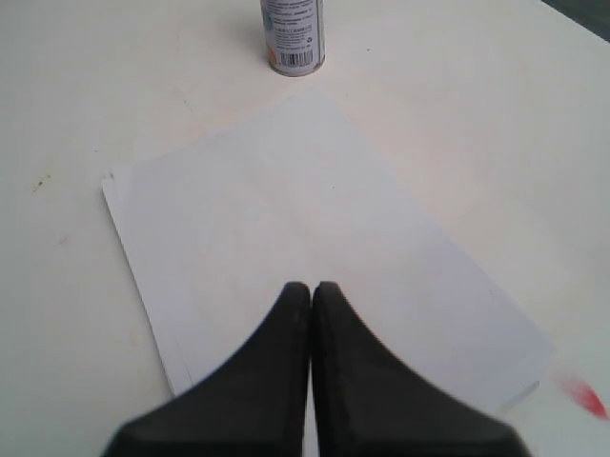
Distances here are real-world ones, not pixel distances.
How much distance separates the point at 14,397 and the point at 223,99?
0.299 metres

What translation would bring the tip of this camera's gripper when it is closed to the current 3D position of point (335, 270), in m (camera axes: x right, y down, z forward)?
(0.022, 0.011, 0.226)

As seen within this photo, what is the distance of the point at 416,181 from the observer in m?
0.391

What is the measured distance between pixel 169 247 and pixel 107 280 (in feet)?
0.167

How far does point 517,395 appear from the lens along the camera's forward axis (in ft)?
0.960

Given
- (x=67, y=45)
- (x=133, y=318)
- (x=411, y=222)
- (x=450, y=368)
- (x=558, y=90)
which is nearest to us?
(x=450, y=368)

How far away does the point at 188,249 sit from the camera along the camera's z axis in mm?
364

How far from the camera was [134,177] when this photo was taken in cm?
41.1

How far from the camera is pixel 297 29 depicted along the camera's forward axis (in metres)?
0.433

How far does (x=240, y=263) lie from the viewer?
355 millimetres

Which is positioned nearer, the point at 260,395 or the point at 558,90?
the point at 260,395

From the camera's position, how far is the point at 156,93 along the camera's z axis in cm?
47.5

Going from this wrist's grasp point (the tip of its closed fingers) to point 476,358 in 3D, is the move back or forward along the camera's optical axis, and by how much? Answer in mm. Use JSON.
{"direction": "forward", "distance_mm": 185}

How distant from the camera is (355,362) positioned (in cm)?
7.8

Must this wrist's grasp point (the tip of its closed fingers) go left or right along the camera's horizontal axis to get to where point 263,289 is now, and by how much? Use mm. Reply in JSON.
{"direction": "left", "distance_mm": 31}

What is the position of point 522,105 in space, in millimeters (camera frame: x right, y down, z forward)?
(199, -95, 431)

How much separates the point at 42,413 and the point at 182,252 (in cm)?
13.6

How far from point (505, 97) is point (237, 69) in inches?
10.37

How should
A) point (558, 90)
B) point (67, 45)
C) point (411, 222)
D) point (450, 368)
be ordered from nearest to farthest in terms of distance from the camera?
point (450, 368)
point (411, 222)
point (558, 90)
point (67, 45)

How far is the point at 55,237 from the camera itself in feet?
1.259

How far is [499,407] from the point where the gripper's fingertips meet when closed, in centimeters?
22.5

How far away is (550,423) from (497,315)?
6.9 cm

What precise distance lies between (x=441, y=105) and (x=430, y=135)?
0.041 m

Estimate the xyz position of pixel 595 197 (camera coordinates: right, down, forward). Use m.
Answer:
(0.227, -0.010, 0.371)

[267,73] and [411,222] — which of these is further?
[267,73]

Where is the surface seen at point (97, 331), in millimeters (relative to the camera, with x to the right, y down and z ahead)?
(-146, 86, 334)
